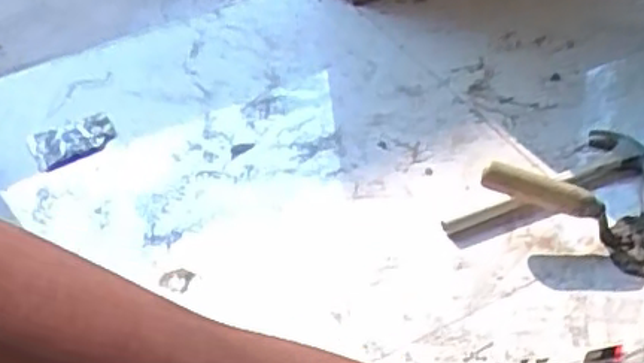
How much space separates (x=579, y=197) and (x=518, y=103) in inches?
10.56

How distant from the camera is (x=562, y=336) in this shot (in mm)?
827

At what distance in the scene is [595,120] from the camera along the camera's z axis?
3.466ft

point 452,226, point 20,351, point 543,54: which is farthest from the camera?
point 543,54

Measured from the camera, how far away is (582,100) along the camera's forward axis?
1.13 meters

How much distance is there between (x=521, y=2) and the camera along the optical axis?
4.389 ft

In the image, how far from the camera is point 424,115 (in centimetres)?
113.1

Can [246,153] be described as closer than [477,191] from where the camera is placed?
No

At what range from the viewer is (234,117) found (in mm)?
1181

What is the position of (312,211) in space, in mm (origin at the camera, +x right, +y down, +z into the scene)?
(-12, 37, 1023)

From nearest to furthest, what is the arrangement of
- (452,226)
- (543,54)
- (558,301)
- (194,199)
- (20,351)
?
(20,351) < (558,301) < (452,226) < (194,199) < (543,54)

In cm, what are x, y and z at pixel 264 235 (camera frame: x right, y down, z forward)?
(-7.1, 6.7, 102.8)

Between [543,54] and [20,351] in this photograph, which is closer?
[20,351]

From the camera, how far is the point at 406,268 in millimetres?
928

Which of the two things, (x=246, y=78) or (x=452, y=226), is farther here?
(x=246, y=78)

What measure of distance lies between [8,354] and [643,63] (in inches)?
44.29

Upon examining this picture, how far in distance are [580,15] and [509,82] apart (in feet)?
0.69

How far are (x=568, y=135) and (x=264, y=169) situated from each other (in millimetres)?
398

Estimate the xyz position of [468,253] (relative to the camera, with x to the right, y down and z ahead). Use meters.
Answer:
(0.168, 0.082, 0.934)

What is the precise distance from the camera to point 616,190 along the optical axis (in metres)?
0.97

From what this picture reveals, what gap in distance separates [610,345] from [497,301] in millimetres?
127

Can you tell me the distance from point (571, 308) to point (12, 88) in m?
0.95

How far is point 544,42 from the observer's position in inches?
48.89
